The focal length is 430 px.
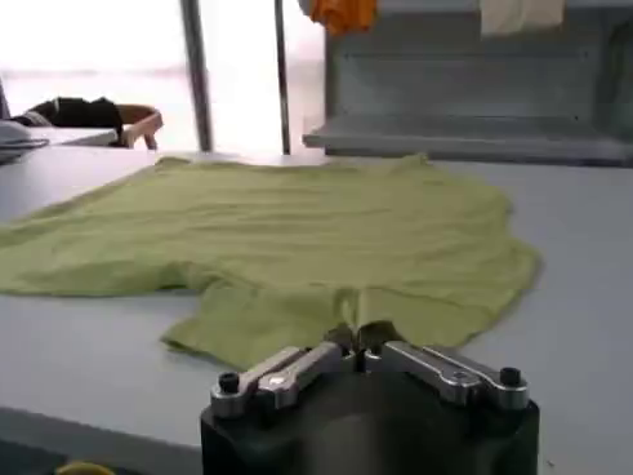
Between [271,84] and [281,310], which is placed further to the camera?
[271,84]

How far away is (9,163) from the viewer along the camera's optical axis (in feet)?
2.521

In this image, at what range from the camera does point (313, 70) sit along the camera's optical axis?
1788 millimetres

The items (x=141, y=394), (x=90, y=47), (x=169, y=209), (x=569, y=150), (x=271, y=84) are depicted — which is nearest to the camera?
(x=141, y=394)

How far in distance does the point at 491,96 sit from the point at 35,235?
142.0cm

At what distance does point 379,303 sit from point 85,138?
3.144 ft

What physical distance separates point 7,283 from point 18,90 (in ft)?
8.391

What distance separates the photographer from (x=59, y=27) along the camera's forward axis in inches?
84.69

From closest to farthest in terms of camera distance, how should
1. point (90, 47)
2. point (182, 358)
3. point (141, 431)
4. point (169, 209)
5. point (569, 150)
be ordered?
point (141, 431)
point (182, 358)
point (169, 209)
point (569, 150)
point (90, 47)

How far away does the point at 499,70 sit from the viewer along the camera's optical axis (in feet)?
4.592

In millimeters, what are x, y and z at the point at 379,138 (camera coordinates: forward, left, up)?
(1232, -184, 285)

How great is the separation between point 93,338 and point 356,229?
242mm

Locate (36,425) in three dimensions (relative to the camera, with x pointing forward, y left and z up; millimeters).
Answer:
(224, 143, -96)

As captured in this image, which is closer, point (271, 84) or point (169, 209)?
point (169, 209)

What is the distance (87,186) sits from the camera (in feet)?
2.012

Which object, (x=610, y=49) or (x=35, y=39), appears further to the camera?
(x=35, y=39)

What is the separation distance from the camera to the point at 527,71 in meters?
1.376

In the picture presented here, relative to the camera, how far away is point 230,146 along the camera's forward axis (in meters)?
2.080

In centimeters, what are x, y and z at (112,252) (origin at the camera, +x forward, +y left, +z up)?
(39.4, 18.2, -1.3)

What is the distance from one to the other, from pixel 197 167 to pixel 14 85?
229.7 cm

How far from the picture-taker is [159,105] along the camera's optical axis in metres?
2.144

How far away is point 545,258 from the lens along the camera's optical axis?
0.352m

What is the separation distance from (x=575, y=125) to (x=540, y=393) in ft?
4.532
